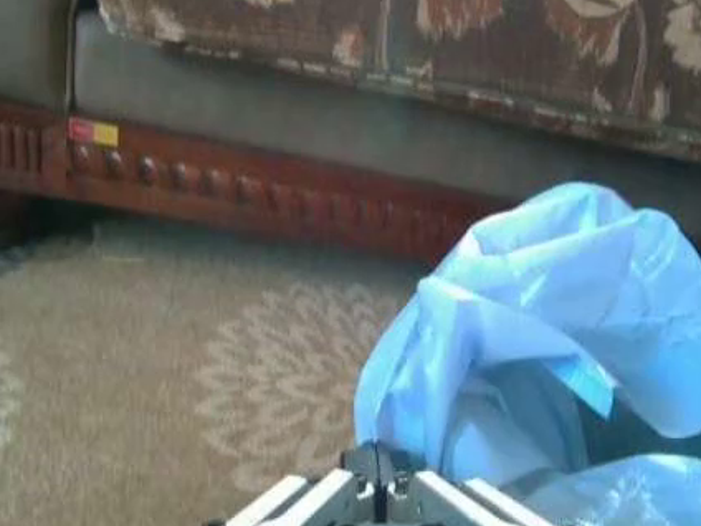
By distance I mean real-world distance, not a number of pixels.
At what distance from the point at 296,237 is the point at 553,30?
0.368 m

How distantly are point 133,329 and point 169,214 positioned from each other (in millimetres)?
122

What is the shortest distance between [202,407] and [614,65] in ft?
1.843

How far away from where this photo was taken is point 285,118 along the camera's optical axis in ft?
2.274

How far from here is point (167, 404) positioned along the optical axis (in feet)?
1.844

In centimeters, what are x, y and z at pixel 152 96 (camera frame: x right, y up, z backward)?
(-24.1, 15.2, -65.8)

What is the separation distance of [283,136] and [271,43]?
0.128 meters

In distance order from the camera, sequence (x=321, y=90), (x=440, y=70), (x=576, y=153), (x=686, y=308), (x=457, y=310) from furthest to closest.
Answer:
(x=576, y=153) > (x=321, y=90) > (x=440, y=70) > (x=686, y=308) > (x=457, y=310)

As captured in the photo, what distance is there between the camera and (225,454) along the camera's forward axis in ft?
1.735

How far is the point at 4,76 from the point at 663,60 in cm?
78.0

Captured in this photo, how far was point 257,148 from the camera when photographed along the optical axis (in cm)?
69.9

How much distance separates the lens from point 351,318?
78.0cm

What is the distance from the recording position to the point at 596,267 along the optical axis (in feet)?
0.705

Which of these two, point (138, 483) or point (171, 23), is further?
point (171, 23)

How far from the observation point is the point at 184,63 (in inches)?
25.61

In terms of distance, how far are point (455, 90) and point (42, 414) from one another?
1.669ft

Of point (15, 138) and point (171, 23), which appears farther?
point (15, 138)

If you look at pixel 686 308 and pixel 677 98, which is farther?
pixel 677 98

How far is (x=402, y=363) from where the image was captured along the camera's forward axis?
0.663 feet

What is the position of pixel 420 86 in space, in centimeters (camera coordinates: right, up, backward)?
(8.1, 15.3, -62.8)

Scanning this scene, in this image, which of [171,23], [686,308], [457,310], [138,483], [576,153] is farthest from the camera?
[576,153]

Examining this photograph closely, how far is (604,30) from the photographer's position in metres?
0.637

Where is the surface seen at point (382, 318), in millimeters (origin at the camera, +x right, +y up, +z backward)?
(48, -61, -799)
